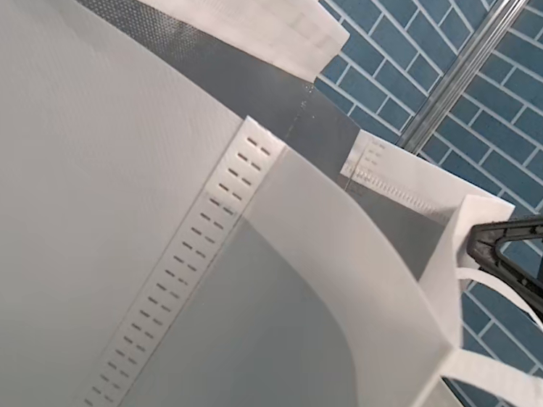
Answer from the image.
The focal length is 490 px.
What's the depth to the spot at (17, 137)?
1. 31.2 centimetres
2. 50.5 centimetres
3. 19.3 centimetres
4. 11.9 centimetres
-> 4
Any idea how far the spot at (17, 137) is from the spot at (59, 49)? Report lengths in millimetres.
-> 22 millimetres
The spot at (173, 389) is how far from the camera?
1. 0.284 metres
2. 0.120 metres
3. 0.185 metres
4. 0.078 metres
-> 2
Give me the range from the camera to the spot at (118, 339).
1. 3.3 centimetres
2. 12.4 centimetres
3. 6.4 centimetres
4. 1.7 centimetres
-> 2
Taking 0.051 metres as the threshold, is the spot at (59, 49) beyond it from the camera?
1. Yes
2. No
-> 1
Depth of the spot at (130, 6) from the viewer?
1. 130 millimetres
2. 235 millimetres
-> 1
